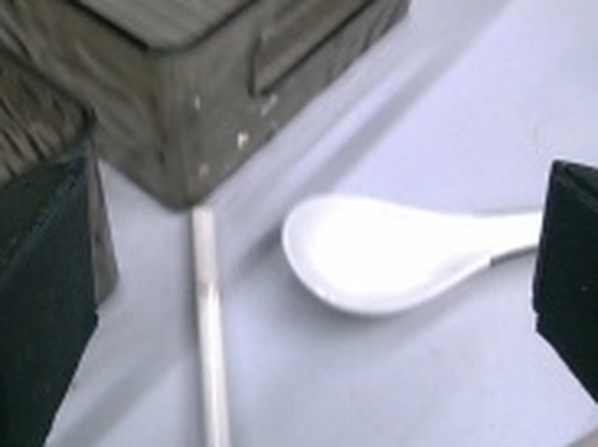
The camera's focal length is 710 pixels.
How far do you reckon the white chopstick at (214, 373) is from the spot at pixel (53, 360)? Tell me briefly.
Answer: Just about 13 cm.
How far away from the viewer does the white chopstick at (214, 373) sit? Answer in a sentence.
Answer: The depth is 22 cm.
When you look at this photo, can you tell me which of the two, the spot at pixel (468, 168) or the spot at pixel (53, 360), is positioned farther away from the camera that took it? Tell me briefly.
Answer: The spot at pixel (468, 168).
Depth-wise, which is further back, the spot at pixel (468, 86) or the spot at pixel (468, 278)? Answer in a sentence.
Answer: The spot at pixel (468, 86) is farther.
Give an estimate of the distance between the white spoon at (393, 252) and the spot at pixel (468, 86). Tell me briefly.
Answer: ~9 cm
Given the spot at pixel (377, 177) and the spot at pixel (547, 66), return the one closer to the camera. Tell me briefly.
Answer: the spot at pixel (377, 177)
